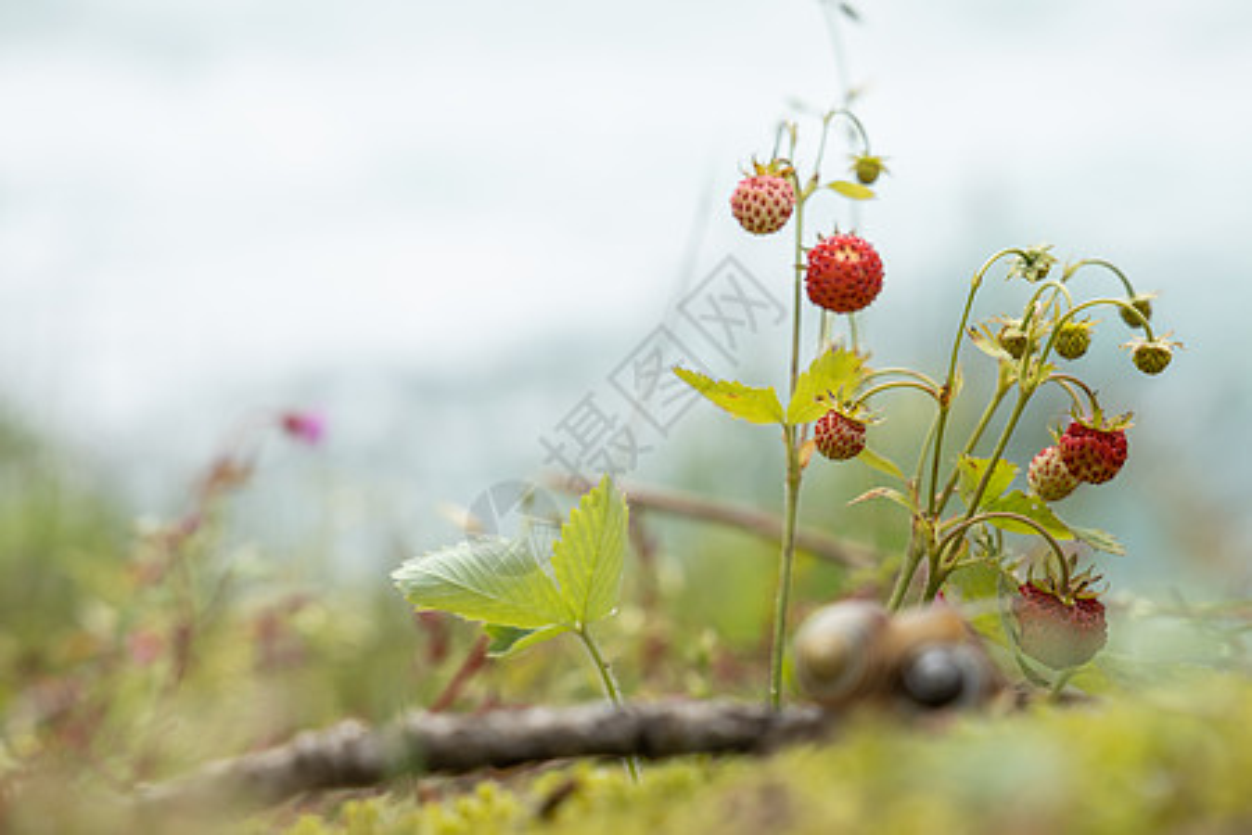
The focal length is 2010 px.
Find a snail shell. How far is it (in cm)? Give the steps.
Pixel: (841, 652)
Endpoints: (813, 700), (872, 602)
Span in the image = √((872 - 813)² + (700 - 602)²) = 114 px
Actual span ≈ 1.5 cm
Depth = focal length · actual span / span in the image = 2010 · 1.5 / 114 = 26.4 cm
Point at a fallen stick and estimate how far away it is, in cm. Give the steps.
Pixel: (482, 747)
Endpoints: (137, 791), (822, 713)
Span in the image = √((822 - 137)² + (791 - 713)²) = 689 px
Actual span ≈ 9.8 cm
Depth = focal length · actual span / span in the image = 2010 · 9.8 / 689 = 28.6 cm
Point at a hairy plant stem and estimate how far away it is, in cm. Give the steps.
Pixel: (791, 471)
Endpoints: (774, 705), (802, 193)
Span in the image = √((802 - 774)² + (705 - 193)²) = 513 px
Actual span ≈ 8.7 cm
Depth = focal length · actual span / span in the image = 2010 · 8.7 / 513 = 34.1 cm
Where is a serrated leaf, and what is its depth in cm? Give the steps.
Pixel: (485, 583)
Endpoints: (393, 571), (571, 610)
Span in the image = √((571 - 393)² + (610 - 571)²) = 182 px
Actual span ≈ 3.1 cm
Depth = focal length · actual span / span in the image = 2010 · 3.1 / 182 = 34.2 cm
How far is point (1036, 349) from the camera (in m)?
0.333
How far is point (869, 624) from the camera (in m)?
0.260
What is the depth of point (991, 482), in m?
0.348
